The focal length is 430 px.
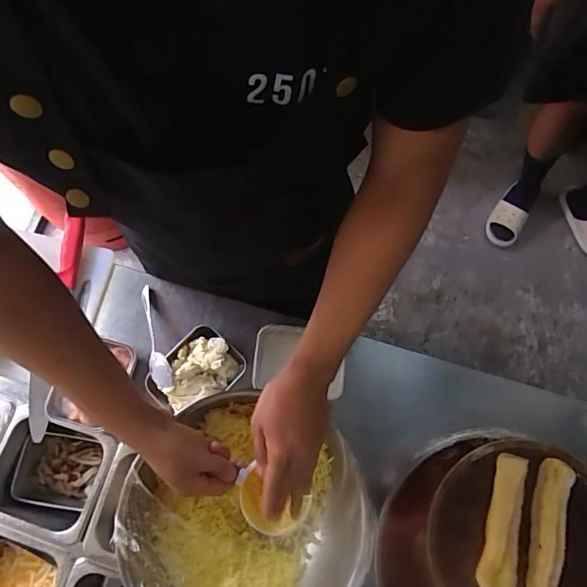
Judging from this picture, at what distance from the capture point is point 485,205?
1614 mm

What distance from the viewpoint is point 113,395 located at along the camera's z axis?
0.47 meters

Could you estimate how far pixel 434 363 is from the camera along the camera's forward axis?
76.8 centimetres

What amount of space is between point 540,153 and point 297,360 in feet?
4.34

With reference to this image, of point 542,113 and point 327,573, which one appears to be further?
point 542,113

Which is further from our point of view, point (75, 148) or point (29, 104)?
point (75, 148)

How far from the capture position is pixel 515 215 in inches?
61.74

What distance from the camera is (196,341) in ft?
2.22

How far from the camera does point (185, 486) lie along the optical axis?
510 mm

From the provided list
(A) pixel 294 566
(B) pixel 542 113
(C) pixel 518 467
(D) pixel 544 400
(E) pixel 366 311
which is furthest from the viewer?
(B) pixel 542 113

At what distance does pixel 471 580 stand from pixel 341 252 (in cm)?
42.6

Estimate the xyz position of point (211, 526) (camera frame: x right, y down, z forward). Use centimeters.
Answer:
(-11.4, 32.5, 60.5)

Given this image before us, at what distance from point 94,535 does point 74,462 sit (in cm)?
15.2

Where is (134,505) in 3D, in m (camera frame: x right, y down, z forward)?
(-0.198, 0.263, 0.538)

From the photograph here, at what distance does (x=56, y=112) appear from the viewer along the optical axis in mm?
249

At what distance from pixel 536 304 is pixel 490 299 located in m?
0.16

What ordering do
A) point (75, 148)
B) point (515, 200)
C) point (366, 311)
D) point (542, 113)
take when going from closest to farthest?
point (75, 148)
point (366, 311)
point (542, 113)
point (515, 200)

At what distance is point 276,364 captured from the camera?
654 mm

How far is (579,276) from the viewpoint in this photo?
147.4cm

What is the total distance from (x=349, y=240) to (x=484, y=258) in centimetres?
133.2

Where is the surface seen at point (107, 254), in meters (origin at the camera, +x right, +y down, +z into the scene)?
(-0.325, -0.068, 0.758)

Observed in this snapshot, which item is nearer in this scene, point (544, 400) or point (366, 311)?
point (366, 311)

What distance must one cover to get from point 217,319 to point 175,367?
0.11 meters
